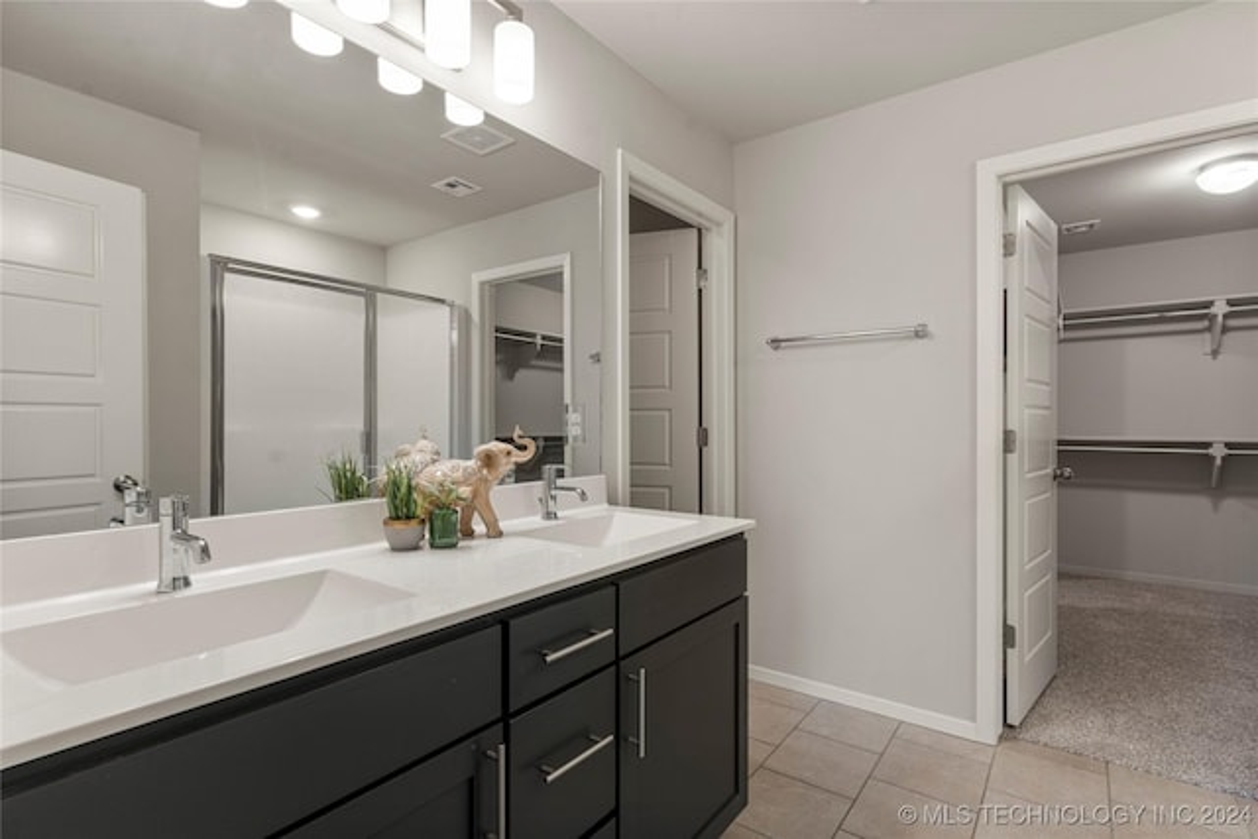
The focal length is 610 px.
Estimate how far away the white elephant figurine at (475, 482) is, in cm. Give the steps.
Opposite edges: (420, 502), (536, 444)
True size ≈ 32.2 cm
Size in pixels = √((536 − 420)² + (502 − 444)²) = 130 px
Depth = focal length × true size ÷ size in pixels = 610 × 32.2 ÷ 130 = 151.1 cm
